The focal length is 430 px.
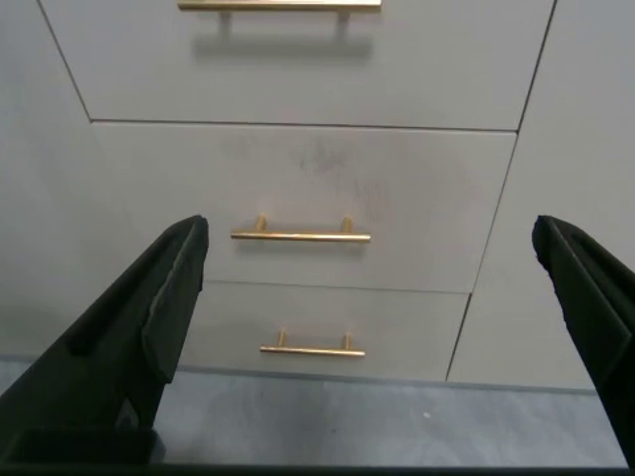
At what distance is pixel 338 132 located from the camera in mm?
410

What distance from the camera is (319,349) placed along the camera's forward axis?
0.665 m

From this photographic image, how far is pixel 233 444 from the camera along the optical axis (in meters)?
0.753

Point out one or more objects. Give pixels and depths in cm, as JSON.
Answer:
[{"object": "drawers", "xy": [304, 198], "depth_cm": 47.1}]

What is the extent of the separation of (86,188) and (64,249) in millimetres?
129

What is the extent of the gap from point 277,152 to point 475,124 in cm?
19.1

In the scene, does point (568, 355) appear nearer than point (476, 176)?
No

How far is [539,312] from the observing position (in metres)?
0.592

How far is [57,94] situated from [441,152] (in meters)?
0.362

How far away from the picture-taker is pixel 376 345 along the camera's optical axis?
67.8 cm

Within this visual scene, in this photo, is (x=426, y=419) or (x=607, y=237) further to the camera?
(x=426, y=419)

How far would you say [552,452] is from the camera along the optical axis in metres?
0.688

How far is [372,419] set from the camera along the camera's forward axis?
0.756 meters

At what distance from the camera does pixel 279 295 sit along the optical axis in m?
0.598

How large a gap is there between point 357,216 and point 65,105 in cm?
30.5

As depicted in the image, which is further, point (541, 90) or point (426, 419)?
point (426, 419)

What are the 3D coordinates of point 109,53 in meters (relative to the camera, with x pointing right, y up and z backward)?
(-0.176, 0.157, -0.375)

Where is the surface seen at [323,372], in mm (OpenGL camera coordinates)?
(11, -232, -751)
